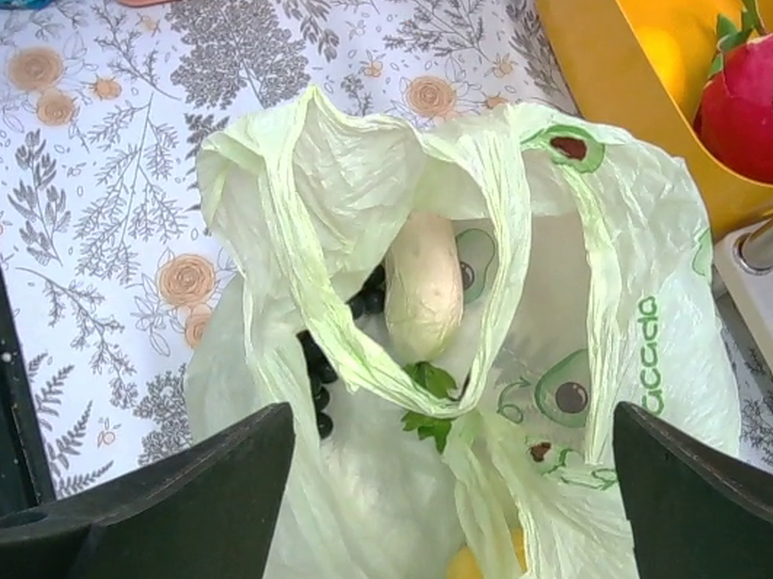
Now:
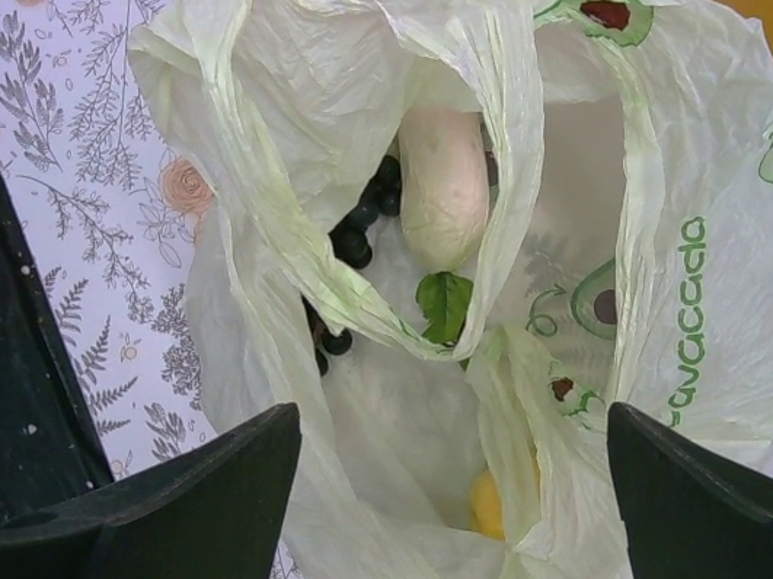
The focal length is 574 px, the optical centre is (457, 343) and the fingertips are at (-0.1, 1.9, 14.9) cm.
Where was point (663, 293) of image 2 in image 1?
[627, 355]
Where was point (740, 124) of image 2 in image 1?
[675, 231]
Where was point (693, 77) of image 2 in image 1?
[636, 197]
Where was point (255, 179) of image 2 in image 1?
[301, 250]
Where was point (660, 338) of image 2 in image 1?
[627, 393]
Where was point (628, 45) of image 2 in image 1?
[585, 172]
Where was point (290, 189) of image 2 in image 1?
[321, 265]
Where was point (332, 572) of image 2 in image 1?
out of view
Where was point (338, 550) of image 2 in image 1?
out of view
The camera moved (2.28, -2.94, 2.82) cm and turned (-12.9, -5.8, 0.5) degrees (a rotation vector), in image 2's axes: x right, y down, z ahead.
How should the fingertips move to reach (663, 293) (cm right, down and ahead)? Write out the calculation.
Match in image 1: (627, 355)
Lens distortion: small
With the camera's turn undone = (627, 355) rotated by (12.9, 5.8, -0.5) degrees = (697, 220)
Disparity in y = 220 − 293 = -73 px
Pixels from centre = 220 − 343 = -123 px
Depth = (focal length × move down − pixels from centre × move ahead) ÷ disparity = (574 × (-2.94) − (-123) × 2.82) ÷ (-73) = (-1687.56 − (-346.86)) ÷ (-73) = -1340.7 ÷ (-73) = 18.4 cm
Right of the camera = (x − centre x) × depth ÷ focal length = (663 − 457) × 18.4 ÷ 574 = 6.6 cm
Down from the camera = (y − centre y) × depth ÷ focal length = (293 − 343) × 18.4 ÷ 574 = -1.6 cm
From the fingertips = (right, down, depth) − fingertips = (6.6, -1.6, 18.4) − (-0.1, 1.9, 14.9) = (6.7, -3.5, 3.5) cm
If I closed now, would that point be between the fingertips? no
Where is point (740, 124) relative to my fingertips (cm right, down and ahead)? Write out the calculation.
Match in image 1: (675, 231)
Lens distortion: small
With the camera's turn undone = (675, 231) rotated by (12.9, 5.8, -0.5) degrees = (763, 76)
Disparity in y = 76 − 124 = -48 px
Pixels from centre = 76 − 343 = -267 px
Depth = (focal length × move down − pixels from centre × move ahead) ÷ disparity = (574 × (-2.94) − (-267) × 2.82) ÷ (-48) = (-1687.56 − (-752.94)) ÷ (-48) = -934.62 ÷ (-48) = 19.5 cm
Right of the camera ≈ 9.7 cm
Down from the camera ≈ -7.6 cm
From the fingertips = (right, down, depth) − fingertips = (9.7, -7.6, 19.5) − (-0.1, 1.9, 14.9) = (9.8, -9.5, 4.6) cm
If I closed now, would that point be between the fingertips? no
